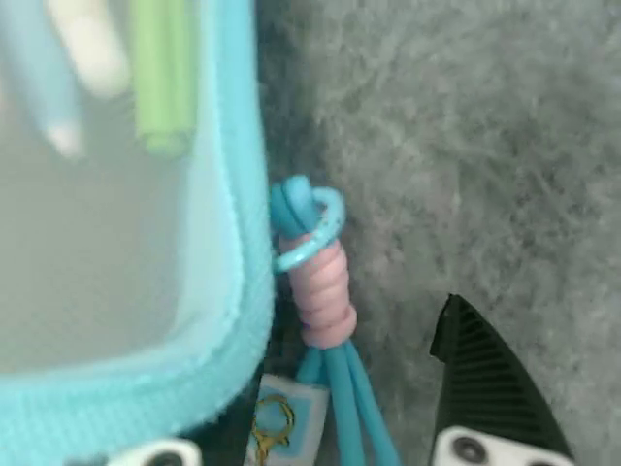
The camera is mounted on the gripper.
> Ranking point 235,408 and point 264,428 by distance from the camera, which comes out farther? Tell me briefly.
It's point 264,428.
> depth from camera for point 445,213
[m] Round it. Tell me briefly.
Depth: 0.14 meters.
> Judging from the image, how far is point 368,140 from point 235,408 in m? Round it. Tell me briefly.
It comes to 0.09 meters.
